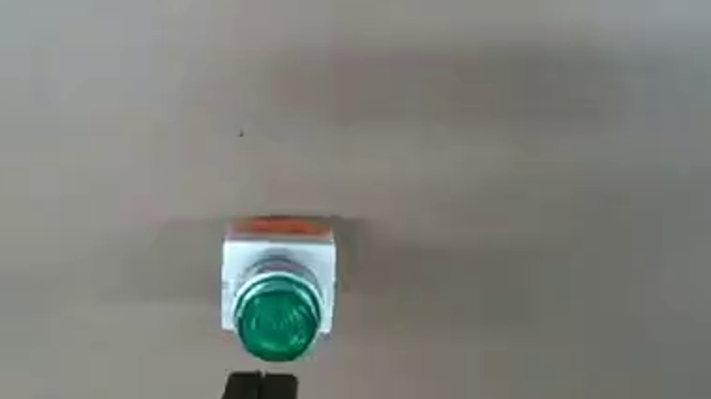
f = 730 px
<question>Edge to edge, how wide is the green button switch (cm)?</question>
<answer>2.4 cm</answer>
